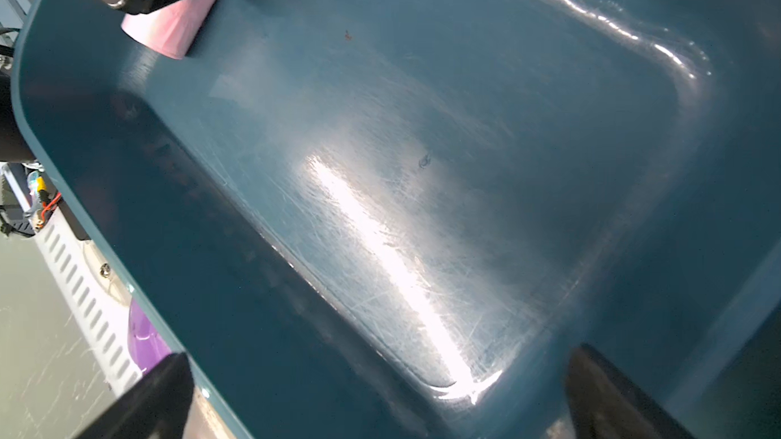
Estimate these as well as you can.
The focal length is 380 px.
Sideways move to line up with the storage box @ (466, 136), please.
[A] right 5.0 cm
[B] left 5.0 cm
[A] right 5.0 cm

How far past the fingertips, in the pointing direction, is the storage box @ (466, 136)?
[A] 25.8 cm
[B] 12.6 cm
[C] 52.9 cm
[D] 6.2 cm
[B] 12.6 cm

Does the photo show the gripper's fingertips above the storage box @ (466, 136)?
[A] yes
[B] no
[B] no

